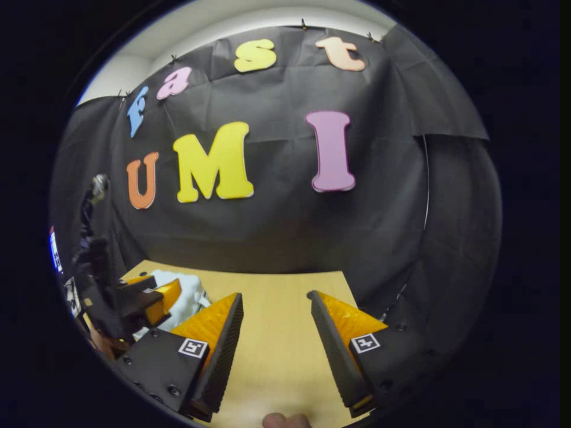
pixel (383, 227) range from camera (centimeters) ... 73.6
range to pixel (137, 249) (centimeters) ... 85.4
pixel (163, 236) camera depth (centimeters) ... 80.0
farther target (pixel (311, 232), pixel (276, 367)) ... pixel (311, 232)
